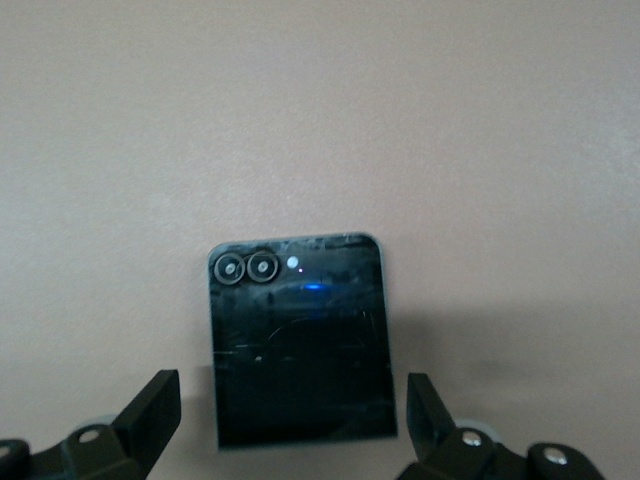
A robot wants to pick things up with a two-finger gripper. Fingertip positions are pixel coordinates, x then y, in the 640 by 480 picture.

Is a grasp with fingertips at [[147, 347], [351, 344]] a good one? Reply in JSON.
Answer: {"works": false, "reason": "finger_hits_object"}

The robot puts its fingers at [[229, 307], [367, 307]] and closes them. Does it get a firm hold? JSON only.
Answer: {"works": false, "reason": "too_narrow"}

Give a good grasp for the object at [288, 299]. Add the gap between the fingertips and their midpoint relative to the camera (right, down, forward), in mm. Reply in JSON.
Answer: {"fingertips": [[199, 344], [400, 305]], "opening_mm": 90, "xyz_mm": [-10, 37, 169]}

